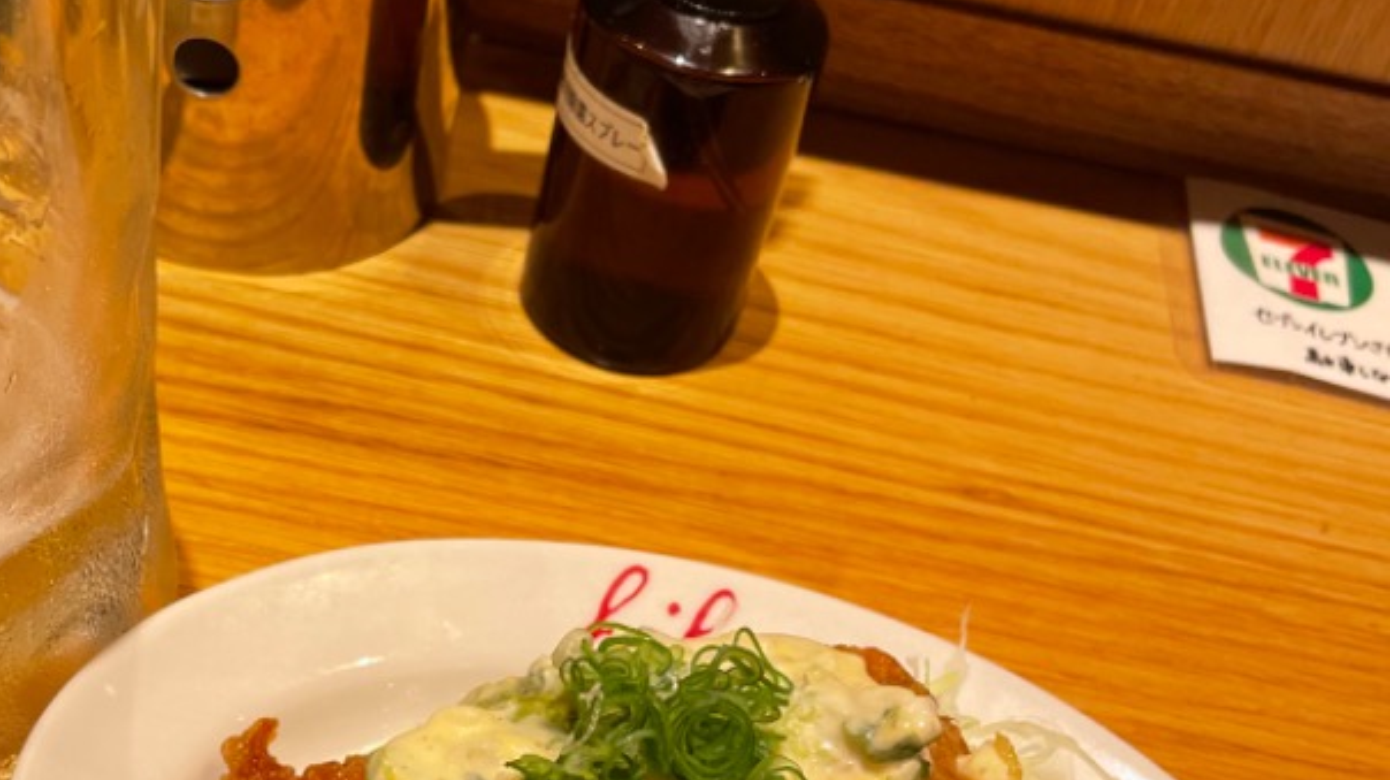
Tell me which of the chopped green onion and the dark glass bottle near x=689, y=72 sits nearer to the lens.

the chopped green onion

